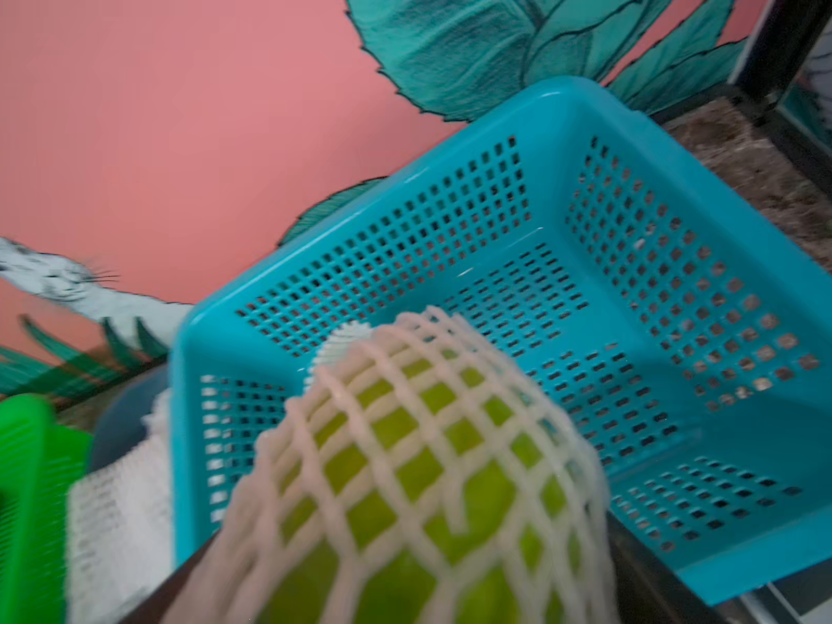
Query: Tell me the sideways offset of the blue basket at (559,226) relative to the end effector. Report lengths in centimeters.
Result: Best guess: 12.3 cm right.
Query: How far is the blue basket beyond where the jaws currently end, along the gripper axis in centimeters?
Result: 24.1 cm in the pointing direction.
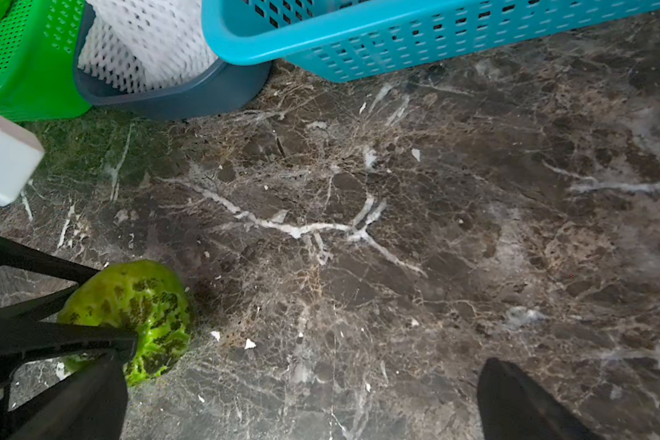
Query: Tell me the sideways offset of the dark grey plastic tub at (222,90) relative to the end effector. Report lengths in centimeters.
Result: Best guess: 5.4 cm left.
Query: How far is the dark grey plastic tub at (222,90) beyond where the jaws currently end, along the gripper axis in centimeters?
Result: 20.7 cm in the pointing direction.
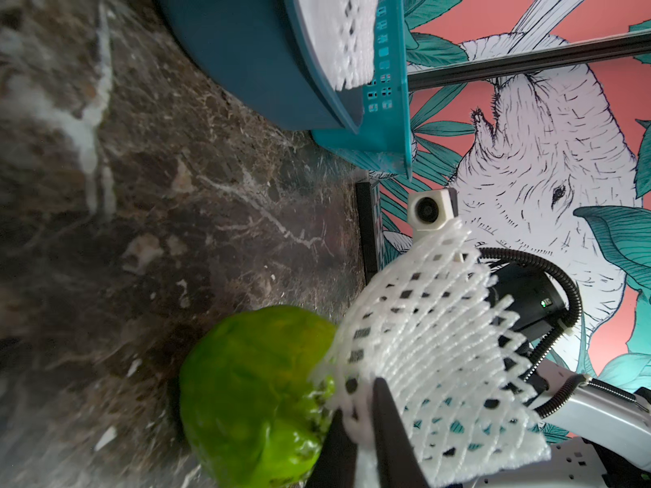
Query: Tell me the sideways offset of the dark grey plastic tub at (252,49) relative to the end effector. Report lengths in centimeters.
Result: Best guess: 4.8 cm left.
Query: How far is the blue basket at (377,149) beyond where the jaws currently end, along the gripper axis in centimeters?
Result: 22.3 cm in the pointing direction.
